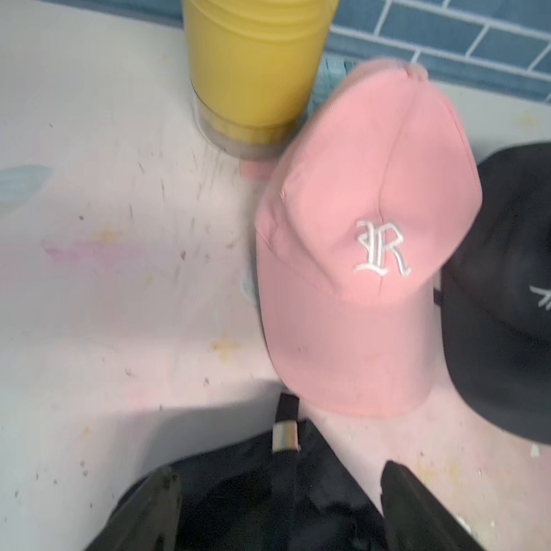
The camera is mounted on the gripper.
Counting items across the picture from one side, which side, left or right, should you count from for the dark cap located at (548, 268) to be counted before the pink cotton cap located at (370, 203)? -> Right.
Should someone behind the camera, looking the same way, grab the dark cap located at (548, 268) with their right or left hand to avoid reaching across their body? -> Right.
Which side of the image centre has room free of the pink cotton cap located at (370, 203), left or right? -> Left.
